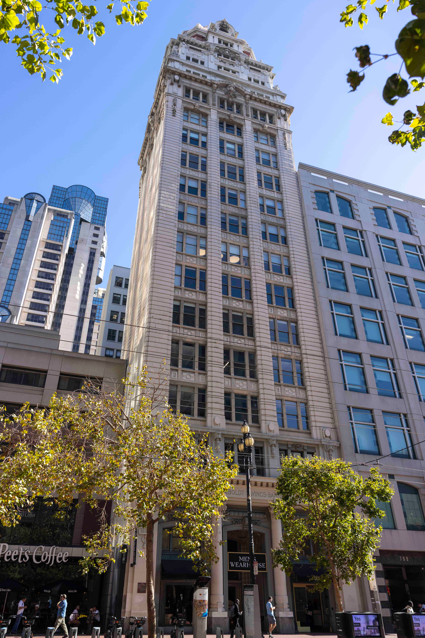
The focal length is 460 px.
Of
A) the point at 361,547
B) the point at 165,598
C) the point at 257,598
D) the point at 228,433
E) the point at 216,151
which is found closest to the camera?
the point at 257,598

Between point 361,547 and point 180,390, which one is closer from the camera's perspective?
point 361,547

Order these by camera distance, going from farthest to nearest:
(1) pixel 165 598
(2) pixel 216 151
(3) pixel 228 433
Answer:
(2) pixel 216 151 → (3) pixel 228 433 → (1) pixel 165 598

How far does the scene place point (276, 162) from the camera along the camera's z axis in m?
49.8

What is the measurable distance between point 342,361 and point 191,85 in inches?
1330

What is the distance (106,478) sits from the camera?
1852 centimetres

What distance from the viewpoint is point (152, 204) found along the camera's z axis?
45.1 meters

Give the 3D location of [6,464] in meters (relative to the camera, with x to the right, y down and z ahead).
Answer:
(-8.16, 5.78, 18.23)

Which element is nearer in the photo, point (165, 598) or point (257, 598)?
point (257, 598)

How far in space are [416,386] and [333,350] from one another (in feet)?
29.3

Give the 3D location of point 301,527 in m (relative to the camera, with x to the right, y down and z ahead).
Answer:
(4.71, 11.09, 24.42)

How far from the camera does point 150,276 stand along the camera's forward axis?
37.1 meters

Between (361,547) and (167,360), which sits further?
(167,360)

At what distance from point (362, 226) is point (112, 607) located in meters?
40.7

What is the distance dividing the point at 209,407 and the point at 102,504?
10017mm

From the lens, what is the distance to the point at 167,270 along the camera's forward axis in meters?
37.9

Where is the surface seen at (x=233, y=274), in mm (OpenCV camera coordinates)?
(1889, -3919, 40656)

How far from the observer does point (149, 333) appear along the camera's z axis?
113ft

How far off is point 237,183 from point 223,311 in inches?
585

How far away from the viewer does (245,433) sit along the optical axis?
858 inches

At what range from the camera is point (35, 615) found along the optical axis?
2508 cm

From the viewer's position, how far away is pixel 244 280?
40969 mm

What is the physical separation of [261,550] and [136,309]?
23.7 metres
